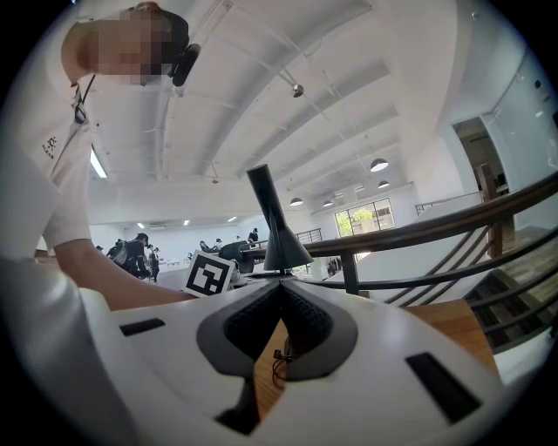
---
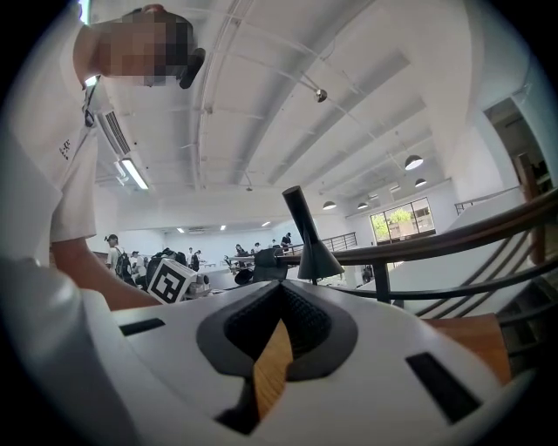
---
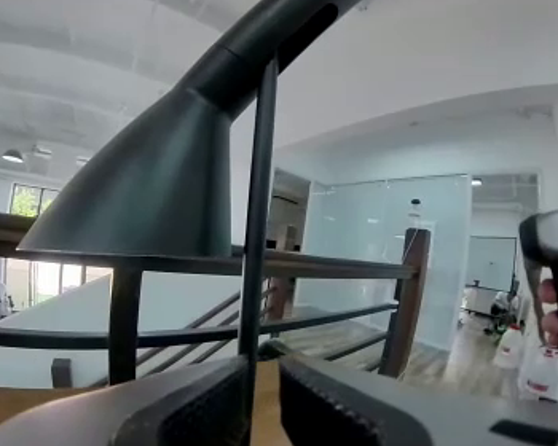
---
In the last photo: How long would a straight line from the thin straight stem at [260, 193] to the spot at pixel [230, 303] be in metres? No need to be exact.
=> 2.3
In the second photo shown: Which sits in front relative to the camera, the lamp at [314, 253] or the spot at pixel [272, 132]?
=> lamp at [314, 253]
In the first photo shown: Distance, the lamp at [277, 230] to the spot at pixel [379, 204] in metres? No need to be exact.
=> 7.1
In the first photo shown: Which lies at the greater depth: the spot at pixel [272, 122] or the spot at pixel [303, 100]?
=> spot at pixel [272, 122]
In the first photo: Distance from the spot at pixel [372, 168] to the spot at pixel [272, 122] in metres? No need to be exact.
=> 2.8
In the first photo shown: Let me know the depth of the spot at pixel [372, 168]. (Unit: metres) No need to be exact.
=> 2.9
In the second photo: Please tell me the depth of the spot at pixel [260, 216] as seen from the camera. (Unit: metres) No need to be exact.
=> 5.0
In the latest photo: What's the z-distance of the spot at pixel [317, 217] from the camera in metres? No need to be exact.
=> 4.7
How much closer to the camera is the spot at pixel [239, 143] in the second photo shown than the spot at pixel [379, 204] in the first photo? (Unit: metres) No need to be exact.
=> 2.5
